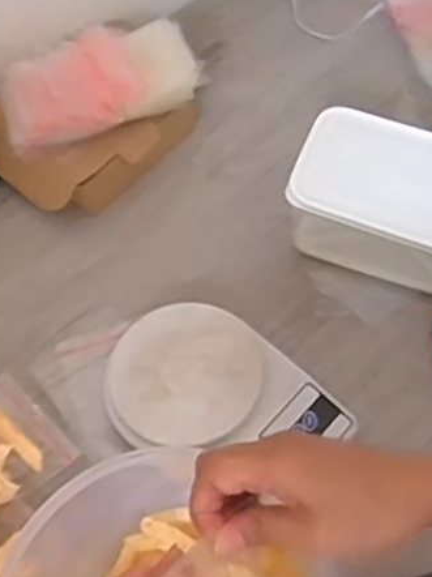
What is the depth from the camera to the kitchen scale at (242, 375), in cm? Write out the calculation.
Edges: (107, 416), (354, 417)
Actual size across the line of sight ≈ 22.1 cm
Size in pixels = √((354 − 107)² + (417 − 416)²) = 247 px
Focal length ≈ 810 px
Distance = focal length × actual size / size in pixels = 810 × 22.1 / 247 = 72.5 cm
